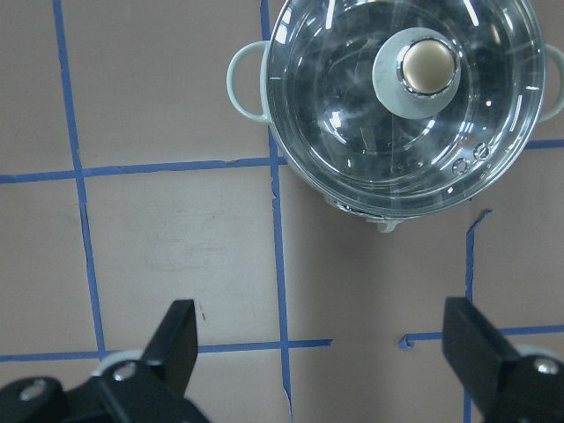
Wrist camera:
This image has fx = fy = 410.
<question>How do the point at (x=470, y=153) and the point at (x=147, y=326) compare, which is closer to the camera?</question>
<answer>point at (x=470, y=153)</answer>
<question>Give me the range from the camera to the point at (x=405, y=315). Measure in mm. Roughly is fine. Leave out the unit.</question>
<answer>518</answer>
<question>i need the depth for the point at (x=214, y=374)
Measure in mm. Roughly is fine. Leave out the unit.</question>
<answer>530</answer>
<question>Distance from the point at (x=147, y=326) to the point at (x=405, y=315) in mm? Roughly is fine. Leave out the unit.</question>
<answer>326</answer>
